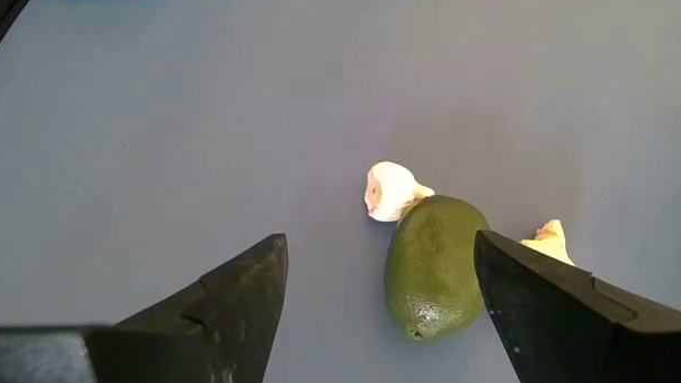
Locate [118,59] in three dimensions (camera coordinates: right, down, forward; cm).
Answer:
(-18.2, -10.8, 29.3)

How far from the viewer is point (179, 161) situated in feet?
0.798

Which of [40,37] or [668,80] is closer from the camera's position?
[668,80]

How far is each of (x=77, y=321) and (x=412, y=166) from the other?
0.214 m

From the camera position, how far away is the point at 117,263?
0.213 m

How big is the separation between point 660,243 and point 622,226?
0.066 ft

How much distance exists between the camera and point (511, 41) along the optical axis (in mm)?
280

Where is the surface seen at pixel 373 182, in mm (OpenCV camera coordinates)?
(19, -6, 210)

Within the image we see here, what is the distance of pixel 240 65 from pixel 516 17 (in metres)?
0.228

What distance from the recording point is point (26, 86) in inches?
11.19

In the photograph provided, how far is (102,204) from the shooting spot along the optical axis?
231mm

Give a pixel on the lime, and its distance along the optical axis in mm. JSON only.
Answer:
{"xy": [434, 264], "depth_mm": 156}

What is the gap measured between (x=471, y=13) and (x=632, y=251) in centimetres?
21.3

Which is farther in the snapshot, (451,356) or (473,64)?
(473,64)

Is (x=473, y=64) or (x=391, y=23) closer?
(x=473, y=64)

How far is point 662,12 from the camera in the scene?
28.5cm

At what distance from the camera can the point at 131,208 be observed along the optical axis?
9.02 inches

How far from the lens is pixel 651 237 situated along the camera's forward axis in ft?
0.669
